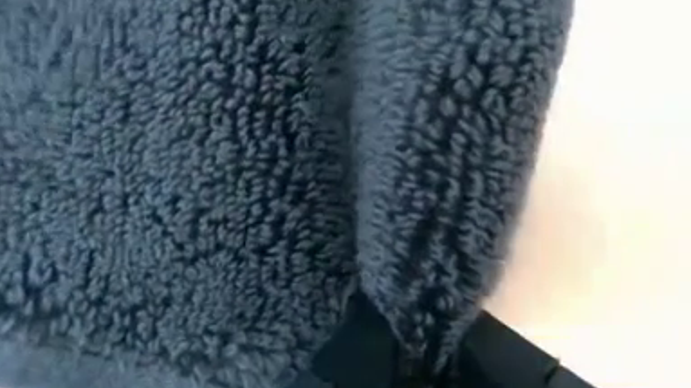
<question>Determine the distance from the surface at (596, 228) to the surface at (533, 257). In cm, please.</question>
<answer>1.4 centimeters</answer>
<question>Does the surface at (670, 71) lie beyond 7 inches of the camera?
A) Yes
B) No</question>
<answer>B</answer>
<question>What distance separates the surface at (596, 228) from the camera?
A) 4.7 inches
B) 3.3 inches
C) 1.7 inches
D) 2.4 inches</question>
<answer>A</answer>
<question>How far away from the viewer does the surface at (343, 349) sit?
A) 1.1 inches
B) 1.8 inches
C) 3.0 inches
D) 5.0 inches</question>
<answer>C</answer>
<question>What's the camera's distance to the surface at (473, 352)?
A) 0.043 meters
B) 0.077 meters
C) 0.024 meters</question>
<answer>B</answer>
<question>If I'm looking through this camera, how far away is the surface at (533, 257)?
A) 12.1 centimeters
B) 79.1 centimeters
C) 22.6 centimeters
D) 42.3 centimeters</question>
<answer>A</answer>
